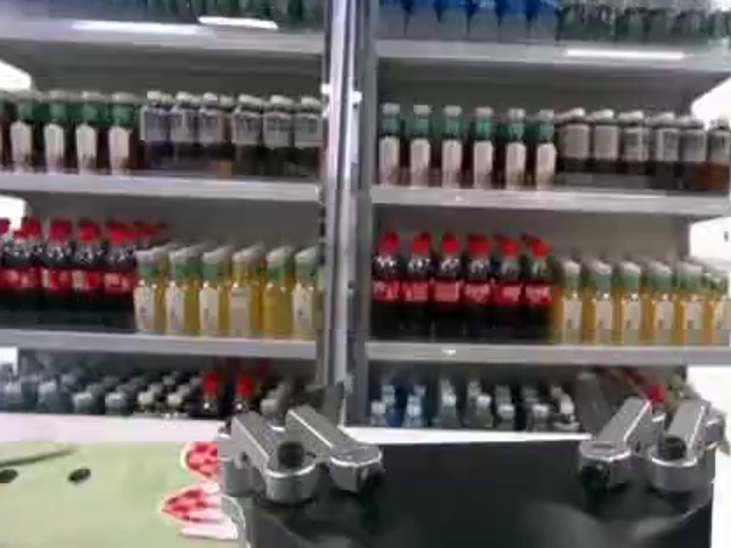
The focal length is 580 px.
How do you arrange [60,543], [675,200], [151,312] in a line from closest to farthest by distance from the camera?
[60,543]
[675,200]
[151,312]

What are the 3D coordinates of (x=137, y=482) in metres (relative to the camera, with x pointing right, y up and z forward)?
(-0.181, -0.168, 0.497)

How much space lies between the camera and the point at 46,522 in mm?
437

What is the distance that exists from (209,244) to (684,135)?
1.211m

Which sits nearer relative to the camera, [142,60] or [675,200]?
[675,200]

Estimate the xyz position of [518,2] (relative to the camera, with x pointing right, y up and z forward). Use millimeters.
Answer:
(364, 648, 1340)

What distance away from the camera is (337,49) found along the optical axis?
1258 mm

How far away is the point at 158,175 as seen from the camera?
1425 millimetres

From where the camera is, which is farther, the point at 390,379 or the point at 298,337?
the point at 390,379

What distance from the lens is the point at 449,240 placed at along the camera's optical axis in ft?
4.673

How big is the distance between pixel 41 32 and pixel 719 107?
1.846 m

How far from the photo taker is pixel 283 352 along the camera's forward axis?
135.6 cm

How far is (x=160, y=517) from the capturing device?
44.1 centimetres

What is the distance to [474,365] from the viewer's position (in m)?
1.550

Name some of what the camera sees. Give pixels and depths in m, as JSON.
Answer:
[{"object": "polo shirt", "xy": [41, 499], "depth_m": 0.469}]

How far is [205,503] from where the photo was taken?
18.14 inches

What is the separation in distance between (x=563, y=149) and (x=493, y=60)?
0.872ft

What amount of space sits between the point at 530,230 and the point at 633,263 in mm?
340
